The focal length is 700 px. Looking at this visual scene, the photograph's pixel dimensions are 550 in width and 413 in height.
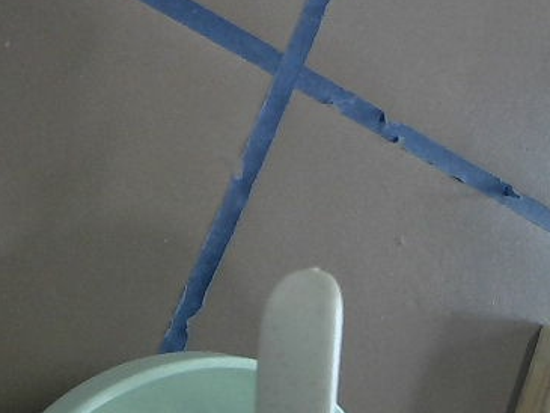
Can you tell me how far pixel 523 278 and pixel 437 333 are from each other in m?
0.06

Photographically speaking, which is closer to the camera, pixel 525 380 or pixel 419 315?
pixel 419 315

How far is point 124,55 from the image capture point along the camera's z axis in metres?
0.24

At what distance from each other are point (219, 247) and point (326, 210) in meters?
0.05

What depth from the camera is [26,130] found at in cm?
22.9

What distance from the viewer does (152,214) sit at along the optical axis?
0.830ft

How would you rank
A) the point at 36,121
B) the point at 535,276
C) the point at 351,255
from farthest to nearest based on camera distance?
the point at 535,276
the point at 351,255
the point at 36,121

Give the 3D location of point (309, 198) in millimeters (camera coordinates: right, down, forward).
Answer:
(14, -3, 283)

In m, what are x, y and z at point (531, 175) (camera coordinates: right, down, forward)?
(0.121, -0.015, 0.340)

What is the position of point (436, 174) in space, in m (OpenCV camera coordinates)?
(0.071, -0.014, 0.313)

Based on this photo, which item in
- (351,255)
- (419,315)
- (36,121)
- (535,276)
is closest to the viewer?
(36,121)

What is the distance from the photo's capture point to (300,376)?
0.14 m

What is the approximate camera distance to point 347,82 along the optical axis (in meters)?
0.29

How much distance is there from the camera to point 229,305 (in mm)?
271

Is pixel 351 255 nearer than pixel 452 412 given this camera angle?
Yes

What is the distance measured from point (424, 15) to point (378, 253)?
0.342 ft

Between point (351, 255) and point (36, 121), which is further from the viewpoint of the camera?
point (351, 255)

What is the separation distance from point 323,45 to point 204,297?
0.11 metres

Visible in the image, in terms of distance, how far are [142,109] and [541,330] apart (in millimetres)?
224

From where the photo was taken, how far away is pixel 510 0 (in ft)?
1.06

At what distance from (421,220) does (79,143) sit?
153mm

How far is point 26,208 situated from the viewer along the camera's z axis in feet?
0.76

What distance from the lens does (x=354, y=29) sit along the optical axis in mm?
285
